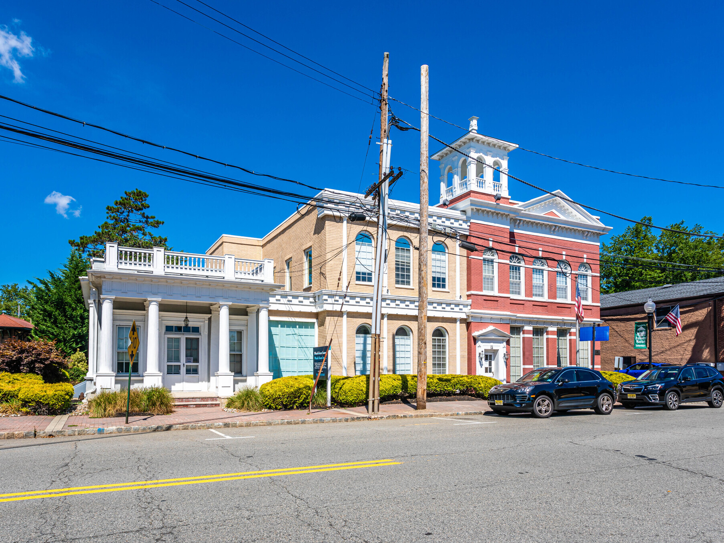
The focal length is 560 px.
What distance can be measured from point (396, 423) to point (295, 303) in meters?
9.67

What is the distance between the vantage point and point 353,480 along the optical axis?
816 centimetres

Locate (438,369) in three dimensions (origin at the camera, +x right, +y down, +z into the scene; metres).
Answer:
(3.70, 4.78, 27.00)

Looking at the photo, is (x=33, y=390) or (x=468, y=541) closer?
(x=468, y=541)

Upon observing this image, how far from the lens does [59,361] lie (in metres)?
21.8

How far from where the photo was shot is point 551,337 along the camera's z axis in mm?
30580

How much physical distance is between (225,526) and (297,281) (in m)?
22.0

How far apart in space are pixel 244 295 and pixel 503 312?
13.5 metres

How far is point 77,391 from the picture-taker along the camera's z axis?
2217 cm

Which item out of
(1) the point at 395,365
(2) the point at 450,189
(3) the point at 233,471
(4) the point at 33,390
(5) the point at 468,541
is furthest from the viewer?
(2) the point at 450,189

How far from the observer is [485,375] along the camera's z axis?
2716 centimetres

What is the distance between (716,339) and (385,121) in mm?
26192

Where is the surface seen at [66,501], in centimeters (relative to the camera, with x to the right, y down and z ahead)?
(-367, 286, 705)

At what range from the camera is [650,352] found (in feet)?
87.3

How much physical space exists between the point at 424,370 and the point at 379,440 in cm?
704

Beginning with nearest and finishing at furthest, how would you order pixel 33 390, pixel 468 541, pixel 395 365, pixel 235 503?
pixel 468 541
pixel 235 503
pixel 33 390
pixel 395 365

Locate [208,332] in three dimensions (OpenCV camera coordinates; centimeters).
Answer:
(-645, 256, 2369)

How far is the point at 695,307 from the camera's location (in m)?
34.2

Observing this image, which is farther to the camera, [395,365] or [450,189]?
[450,189]

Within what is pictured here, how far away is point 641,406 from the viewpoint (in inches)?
859

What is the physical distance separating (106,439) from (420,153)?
13.0 m

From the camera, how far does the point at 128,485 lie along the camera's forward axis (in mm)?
7908

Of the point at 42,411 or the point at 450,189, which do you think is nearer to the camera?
the point at 42,411
